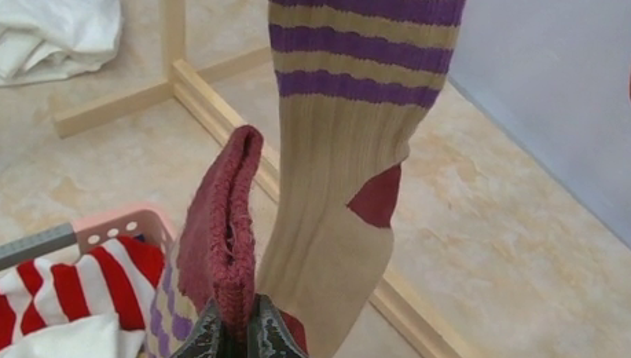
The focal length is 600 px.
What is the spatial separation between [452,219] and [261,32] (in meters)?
0.345

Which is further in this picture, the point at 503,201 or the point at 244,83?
the point at 244,83

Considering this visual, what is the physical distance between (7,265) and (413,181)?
1.281ft

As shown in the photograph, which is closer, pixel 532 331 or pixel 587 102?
pixel 532 331

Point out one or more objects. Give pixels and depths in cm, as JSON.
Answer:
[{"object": "held sock", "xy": [224, 216], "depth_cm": 14.0}]

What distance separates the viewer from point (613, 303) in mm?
552

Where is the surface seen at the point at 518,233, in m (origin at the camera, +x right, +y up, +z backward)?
(0.195, -0.053, -0.592)

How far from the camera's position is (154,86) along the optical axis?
0.621m

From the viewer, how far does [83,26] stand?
0.624 m

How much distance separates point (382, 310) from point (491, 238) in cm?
15.1

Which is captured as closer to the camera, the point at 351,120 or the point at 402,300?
the point at 351,120

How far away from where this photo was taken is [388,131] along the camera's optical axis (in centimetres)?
20.9

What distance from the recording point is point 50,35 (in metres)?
0.606

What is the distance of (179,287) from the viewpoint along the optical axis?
0.164 meters

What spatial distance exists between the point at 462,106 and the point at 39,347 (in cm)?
54.2

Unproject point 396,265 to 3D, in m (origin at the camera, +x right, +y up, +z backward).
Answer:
(0.072, -0.078, -0.542)

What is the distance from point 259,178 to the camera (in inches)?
22.40

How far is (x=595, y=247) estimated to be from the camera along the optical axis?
59.7 centimetres
